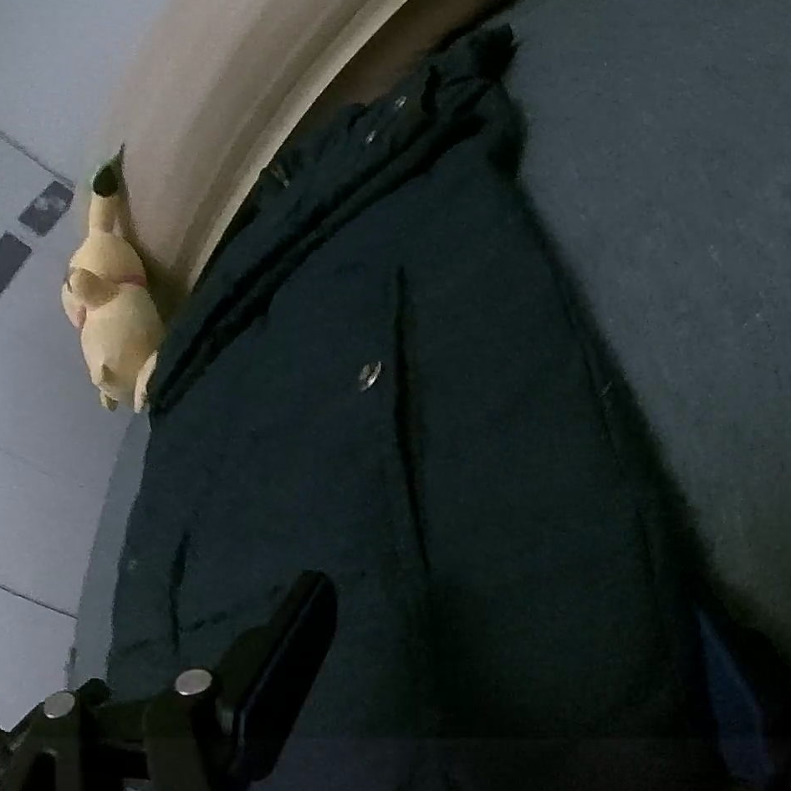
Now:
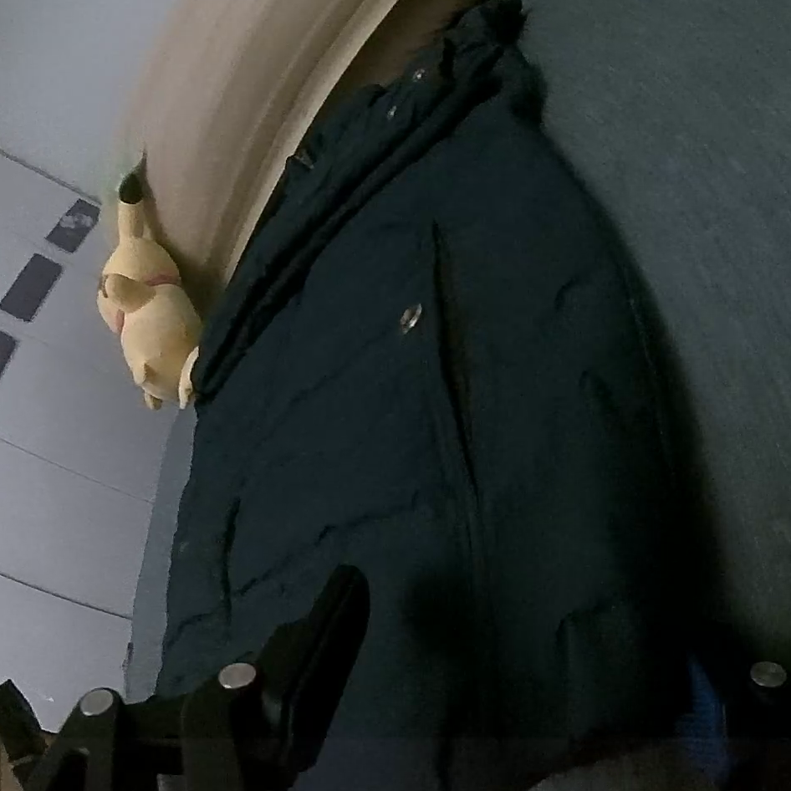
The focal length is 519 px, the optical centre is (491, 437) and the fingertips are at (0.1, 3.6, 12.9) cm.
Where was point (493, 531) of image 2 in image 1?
[442, 611]
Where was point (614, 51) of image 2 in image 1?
[601, 102]
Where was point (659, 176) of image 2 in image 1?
[632, 252]
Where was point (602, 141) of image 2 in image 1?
[577, 203]
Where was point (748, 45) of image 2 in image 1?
[742, 115]
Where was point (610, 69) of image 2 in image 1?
[594, 122]
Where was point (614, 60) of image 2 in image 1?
[600, 112]
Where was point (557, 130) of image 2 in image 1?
[533, 184]
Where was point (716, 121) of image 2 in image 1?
[700, 201]
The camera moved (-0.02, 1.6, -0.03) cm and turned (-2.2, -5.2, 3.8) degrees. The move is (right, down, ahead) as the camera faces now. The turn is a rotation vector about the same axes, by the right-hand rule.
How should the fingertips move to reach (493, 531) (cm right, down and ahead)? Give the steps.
Same point in image 1: (442, 611)
Lens distortion: too large to triangulate
Depth ~ 13.9 cm
Right of the camera = (x - centre x) * depth / focal length = (493 - 491) * 13.9 / 519 = 0.1 cm
Down from the camera = (y - centre y) * depth / focal length = (531 - 437) * 13.9 / 519 = 2.5 cm
Offset = (right, down, depth) - fingertips = (0.1, 2.5, 13.9) - (0.1, 3.6, 12.9) = (0.0, -1.1, 1.0) cm
Would the fingertips close on that exact spot? maybe
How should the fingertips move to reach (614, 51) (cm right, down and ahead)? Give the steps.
Same point in image 1: (601, 102)
Lens distortion: too large to triangulate
Depth ~ 19.7 cm
Right of the camera ~ 6.1 cm
Down from the camera ~ -19.0 cm
Offset = (right, down, depth) - fingertips = (6.1, -19.0, 19.7) - (0.1, 3.6, 12.9) = (6.0, -22.6, 6.8) cm
Would the fingertips close on that exact spot? no
